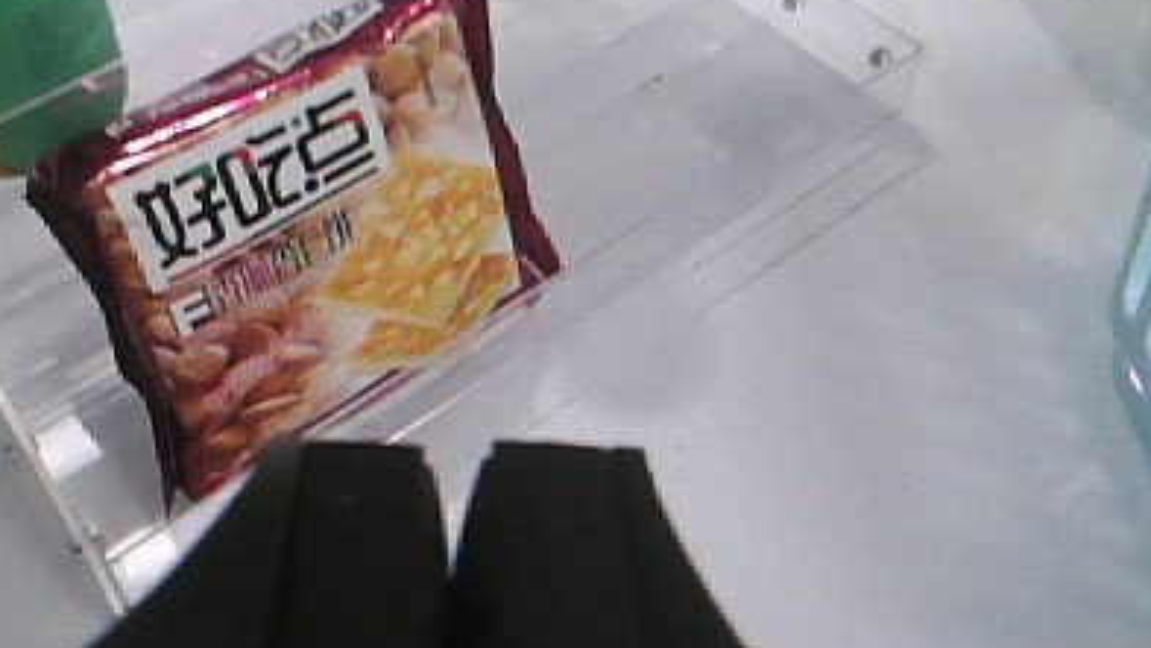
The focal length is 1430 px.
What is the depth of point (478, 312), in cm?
46.6
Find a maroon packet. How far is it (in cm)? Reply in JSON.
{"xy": [297, 233], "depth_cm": 40.9}
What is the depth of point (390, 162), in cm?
42.0
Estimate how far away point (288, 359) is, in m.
0.424
